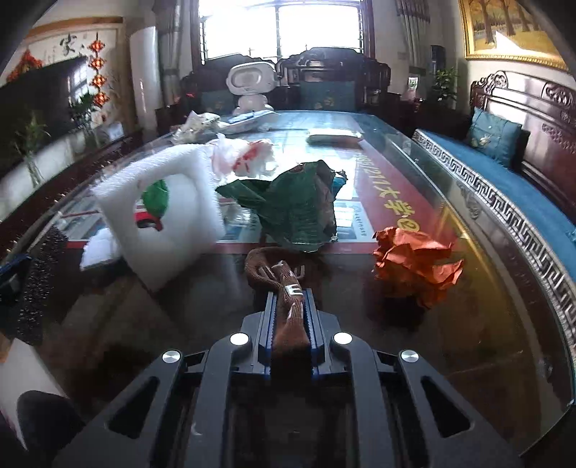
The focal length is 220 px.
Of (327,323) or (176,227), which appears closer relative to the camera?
(327,323)

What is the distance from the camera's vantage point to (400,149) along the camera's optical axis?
426mm

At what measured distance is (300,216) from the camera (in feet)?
0.525

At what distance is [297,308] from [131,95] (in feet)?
9.686

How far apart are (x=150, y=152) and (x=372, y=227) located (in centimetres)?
64.3

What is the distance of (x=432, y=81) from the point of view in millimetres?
1225

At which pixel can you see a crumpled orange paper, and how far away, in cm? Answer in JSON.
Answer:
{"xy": [417, 266], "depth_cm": 10.8}

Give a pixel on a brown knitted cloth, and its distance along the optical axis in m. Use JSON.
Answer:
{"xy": [273, 273], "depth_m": 0.134}

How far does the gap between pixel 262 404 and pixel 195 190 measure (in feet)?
0.461

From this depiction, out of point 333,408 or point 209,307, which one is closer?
point 333,408

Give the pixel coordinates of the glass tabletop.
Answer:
(450, 324)

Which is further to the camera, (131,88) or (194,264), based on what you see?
(131,88)

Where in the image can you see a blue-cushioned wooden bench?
(504,187)

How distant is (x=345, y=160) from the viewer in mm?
342

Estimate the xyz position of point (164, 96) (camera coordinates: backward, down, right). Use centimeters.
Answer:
(-185.2, -167.9, -141.1)

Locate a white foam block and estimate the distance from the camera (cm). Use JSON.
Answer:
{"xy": [162, 212], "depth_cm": 12.8}

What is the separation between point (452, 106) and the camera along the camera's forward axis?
125.2 centimetres

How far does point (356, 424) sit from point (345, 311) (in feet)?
0.291

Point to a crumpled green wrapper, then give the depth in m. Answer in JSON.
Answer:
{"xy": [295, 212], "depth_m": 0.162}

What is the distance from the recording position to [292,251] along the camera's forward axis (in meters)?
0.159

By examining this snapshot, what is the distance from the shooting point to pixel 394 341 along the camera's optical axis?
0.108 m

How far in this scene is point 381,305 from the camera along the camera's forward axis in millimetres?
128

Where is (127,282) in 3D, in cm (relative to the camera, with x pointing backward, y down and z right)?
(-14.9, 3.4, -13.4)
